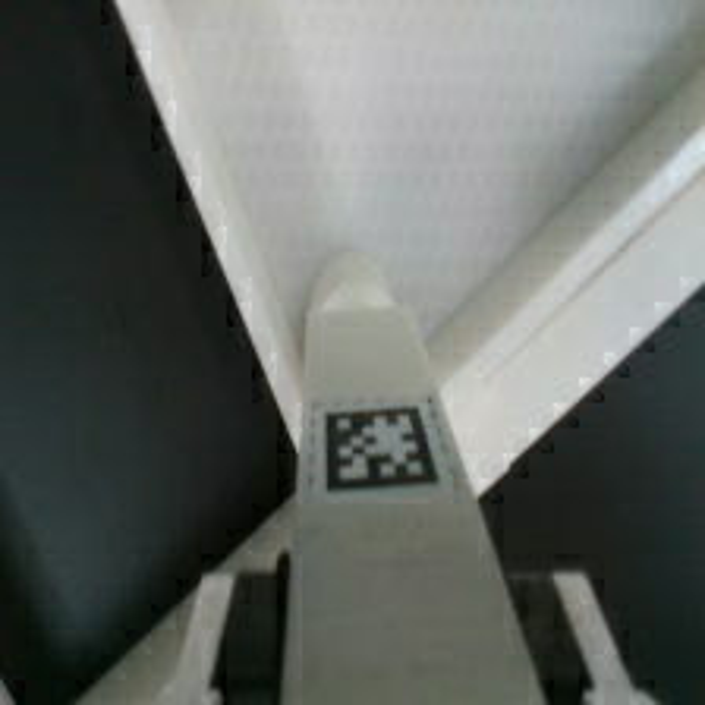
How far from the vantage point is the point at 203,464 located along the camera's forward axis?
7.63 inches

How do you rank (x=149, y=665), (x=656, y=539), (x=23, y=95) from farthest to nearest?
(x=656, y=539) > (x=149, y=665) > (x=23, y=95)

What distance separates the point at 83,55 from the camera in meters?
0.162

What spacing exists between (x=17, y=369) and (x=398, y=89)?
0.484 ft

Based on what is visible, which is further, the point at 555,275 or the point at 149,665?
the point at 149,665

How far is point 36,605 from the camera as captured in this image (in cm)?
19.9

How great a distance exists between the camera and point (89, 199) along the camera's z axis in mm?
171

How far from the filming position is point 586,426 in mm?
207

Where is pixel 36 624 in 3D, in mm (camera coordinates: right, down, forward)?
(-129, 63, 200)

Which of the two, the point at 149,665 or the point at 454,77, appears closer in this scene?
the point at 454,77

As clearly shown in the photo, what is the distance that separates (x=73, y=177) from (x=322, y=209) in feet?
0.276

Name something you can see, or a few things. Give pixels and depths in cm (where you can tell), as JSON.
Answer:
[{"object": "held leg", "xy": [385, 442]}, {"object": "tabletop", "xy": [536, 127], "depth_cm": 17.9}]

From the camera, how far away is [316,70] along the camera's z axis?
167 millimetres

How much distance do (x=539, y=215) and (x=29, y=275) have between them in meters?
0.183

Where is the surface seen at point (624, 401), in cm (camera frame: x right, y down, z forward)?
(11.1, 1.3, 20.7)

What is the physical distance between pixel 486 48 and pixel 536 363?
63mm

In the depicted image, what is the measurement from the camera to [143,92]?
16.6 cm

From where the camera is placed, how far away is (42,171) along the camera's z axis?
16.8cm
